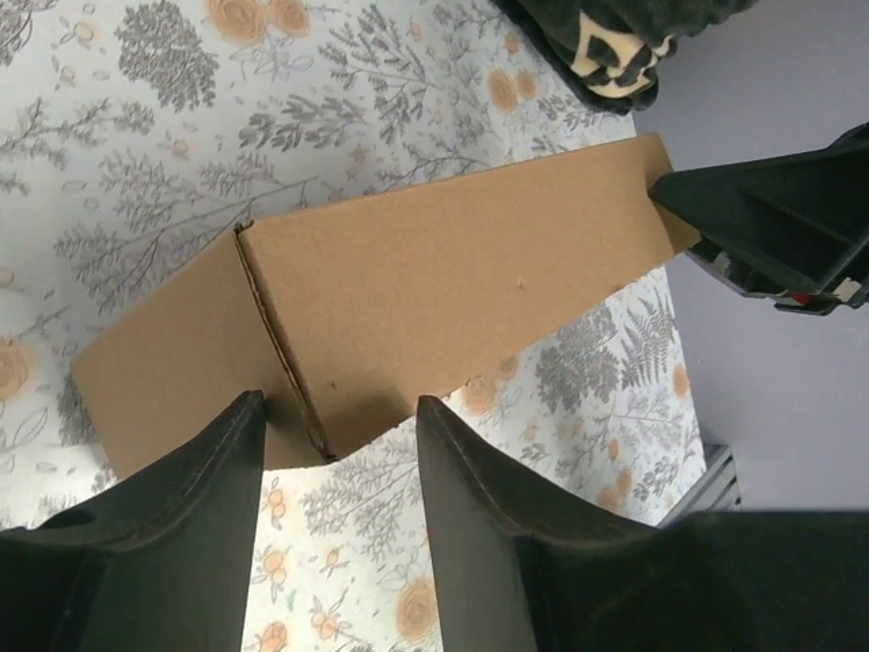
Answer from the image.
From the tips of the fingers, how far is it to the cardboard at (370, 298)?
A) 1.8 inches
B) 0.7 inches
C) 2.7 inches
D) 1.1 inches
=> D) 1.1 inches
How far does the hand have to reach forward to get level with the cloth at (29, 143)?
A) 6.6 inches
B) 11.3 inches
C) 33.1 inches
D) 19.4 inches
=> A) 6.6 inches
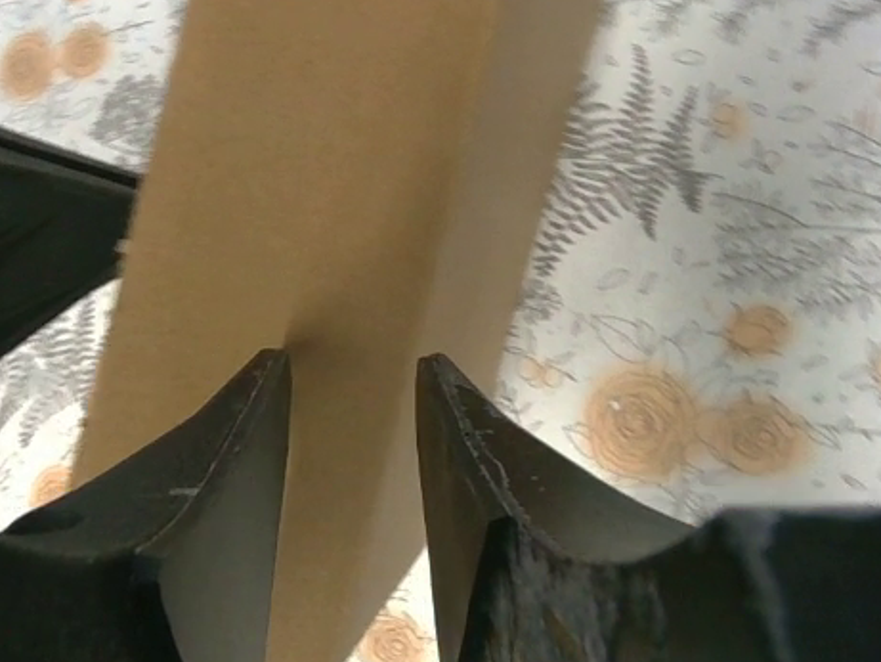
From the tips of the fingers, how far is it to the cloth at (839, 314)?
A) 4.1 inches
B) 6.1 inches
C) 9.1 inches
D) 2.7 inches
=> C) 9.1 inches
